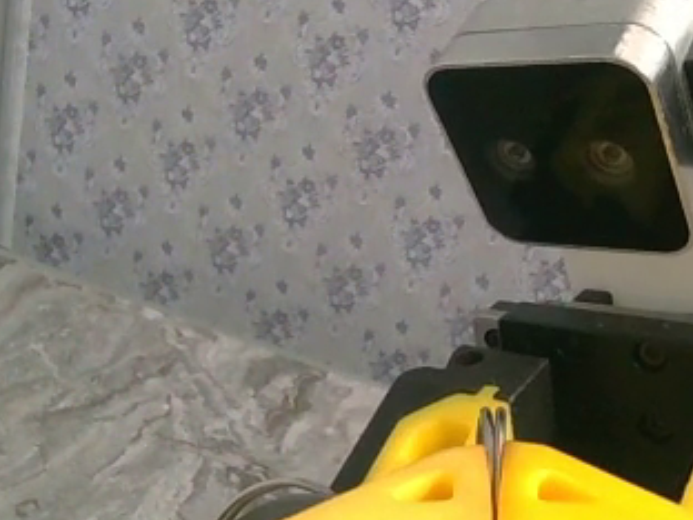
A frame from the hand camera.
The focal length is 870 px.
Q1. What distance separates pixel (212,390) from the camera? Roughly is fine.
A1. ~68 cm

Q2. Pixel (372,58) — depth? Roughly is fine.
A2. ~71 cm

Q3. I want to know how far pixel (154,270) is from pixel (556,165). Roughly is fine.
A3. ~74 cm

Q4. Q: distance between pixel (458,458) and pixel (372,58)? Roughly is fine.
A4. ~65 cm

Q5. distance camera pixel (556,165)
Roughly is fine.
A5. ~15 cm

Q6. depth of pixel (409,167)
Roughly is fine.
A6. ~73 cm

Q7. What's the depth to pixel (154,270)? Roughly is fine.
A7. ~86 cm

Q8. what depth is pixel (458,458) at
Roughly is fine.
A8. ~9 cm

